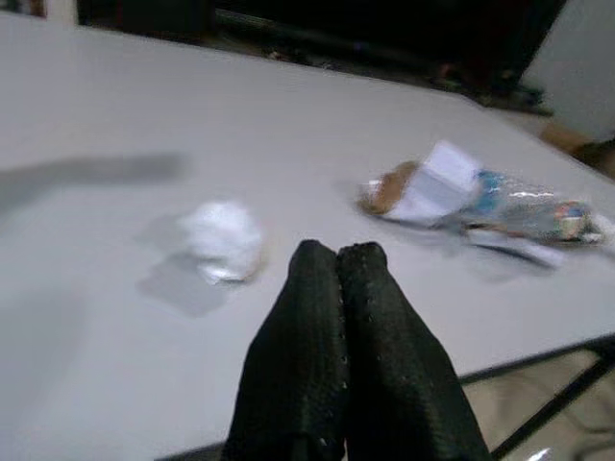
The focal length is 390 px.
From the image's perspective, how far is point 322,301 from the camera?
68 millimetres

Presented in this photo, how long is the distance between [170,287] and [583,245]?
41.1 centimetres

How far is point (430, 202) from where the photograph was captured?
0.329m

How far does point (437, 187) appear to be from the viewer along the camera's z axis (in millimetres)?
322

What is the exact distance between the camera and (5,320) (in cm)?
17.9

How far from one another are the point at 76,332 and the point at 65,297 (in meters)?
0.024

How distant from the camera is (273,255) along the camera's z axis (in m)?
0.262

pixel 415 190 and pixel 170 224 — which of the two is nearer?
pixel 170 224

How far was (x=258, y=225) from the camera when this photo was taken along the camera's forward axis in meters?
0.286

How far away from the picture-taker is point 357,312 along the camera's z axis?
2.78 inches

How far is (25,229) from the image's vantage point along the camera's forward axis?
22.9 cm

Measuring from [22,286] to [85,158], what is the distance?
5.64 inches

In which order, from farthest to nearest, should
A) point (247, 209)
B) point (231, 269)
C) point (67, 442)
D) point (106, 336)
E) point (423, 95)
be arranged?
1. point (423, 95)
2. point (247, 209)
3. point (231, 269)
4. point (106, 336)
5. point (67, 442)

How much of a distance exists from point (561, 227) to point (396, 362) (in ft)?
1.323

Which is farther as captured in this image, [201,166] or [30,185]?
[201,166]

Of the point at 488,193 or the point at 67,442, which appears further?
the point at 488,193

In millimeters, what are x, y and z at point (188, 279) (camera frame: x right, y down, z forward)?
(-71, 30, 228)

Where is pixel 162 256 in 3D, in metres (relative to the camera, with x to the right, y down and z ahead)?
(-0.090, 0.017, 0.237)

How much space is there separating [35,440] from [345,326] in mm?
144

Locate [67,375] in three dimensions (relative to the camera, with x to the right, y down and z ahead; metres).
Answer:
(-0.103, 0.062, 0.166)

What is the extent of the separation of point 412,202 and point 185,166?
0.197 meters

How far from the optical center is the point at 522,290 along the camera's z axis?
0.314 meters

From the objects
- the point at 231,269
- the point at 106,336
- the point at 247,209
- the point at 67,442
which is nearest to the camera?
the point at 67,442
